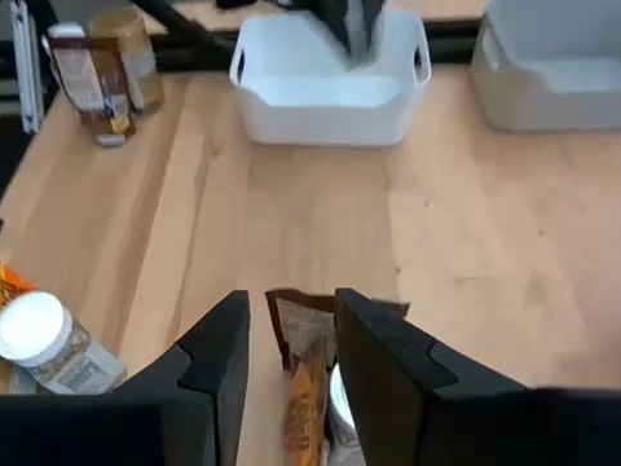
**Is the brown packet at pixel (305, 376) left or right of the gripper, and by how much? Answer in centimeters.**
right 2.1 centimeters

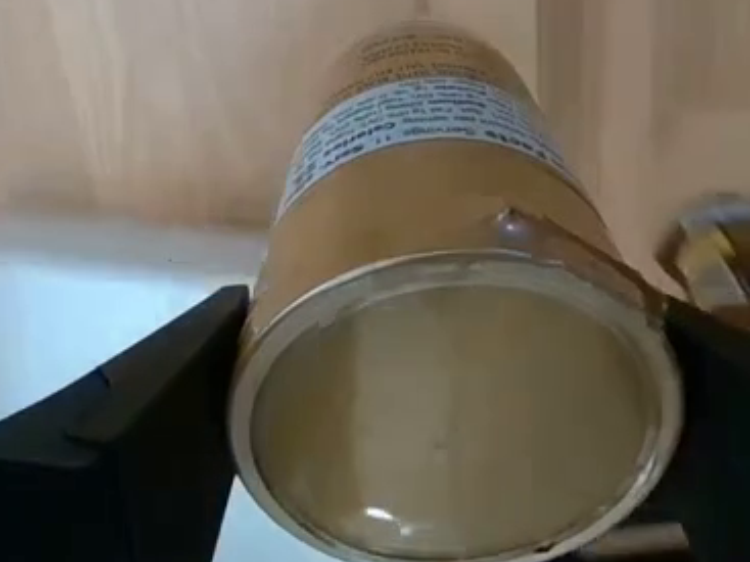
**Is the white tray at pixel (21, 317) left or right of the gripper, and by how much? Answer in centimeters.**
left 16.6 centimeters

